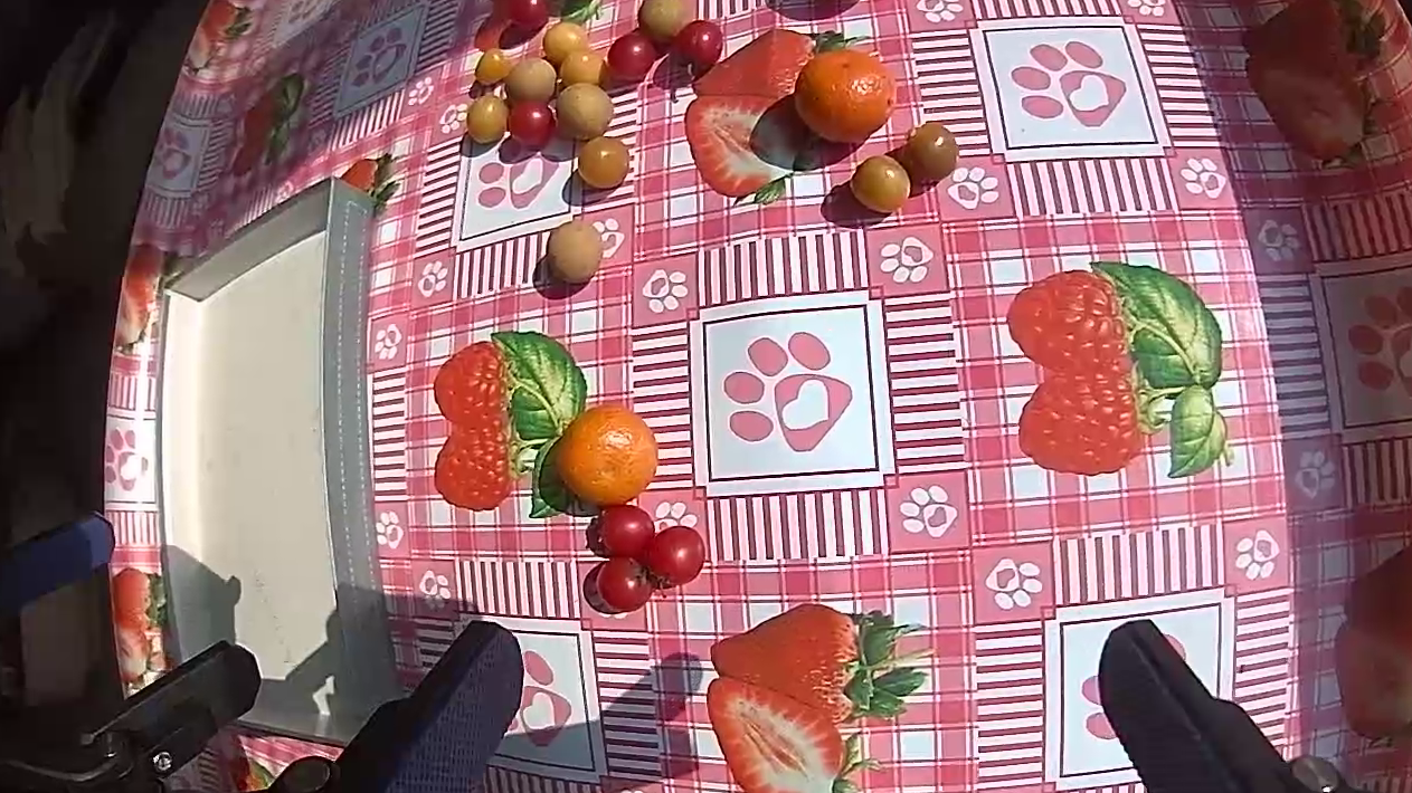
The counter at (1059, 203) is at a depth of 9.7in.
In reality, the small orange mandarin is 1.4in wide.
